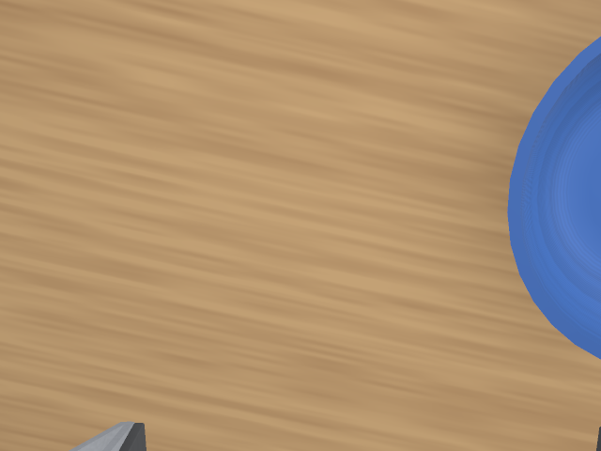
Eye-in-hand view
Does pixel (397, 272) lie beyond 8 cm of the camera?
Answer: Yes
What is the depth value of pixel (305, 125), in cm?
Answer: 15.4 cm
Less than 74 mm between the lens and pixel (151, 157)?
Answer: No
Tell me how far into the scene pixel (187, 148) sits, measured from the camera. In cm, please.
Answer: 15.7 cm
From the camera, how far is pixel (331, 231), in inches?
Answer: 6.3 in
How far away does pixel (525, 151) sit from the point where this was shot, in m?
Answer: 0.130 m
